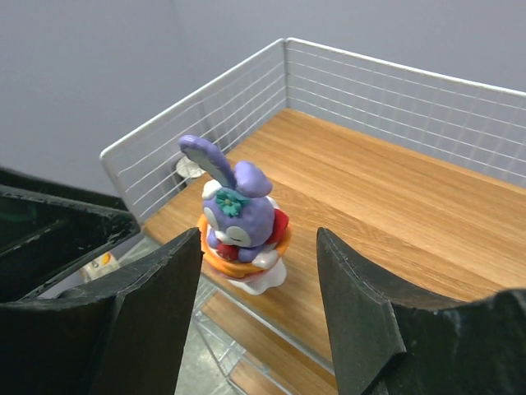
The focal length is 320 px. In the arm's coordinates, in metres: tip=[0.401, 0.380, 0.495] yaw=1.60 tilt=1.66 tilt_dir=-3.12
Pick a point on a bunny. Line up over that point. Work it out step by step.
Bunny: at (247, 222)
Going straight down, the gripper lands at: (257, 235)
Gap right in the image ≈ -0.003 m
Gap up in the image ≈ 0.000 m
Image right, in the arm's axes = (cos(yaw), sin(yaw)) = (cos(1.60), sin(1.60)) = (-0.029, 1.000)
Image up, in the arm's axes = (-sin(yaw), cos(yaw)) = (-1.000, -0.029)
Move = gap right × image right + gap up × image up = -0.003 × (-0.029, 1.000) + 0.000 × (-1.000, -0.029) = (0.000, -0.003) m
New position = tip + move = (0.401, 0.380) + (0.000, -0.003) = (0.401, 0.377) m
Distance to move = √(0.000² + (-0.003)²) = 0.003 m
Lined up already (within 0.02 m)? 0.003 < 0.02, so yes
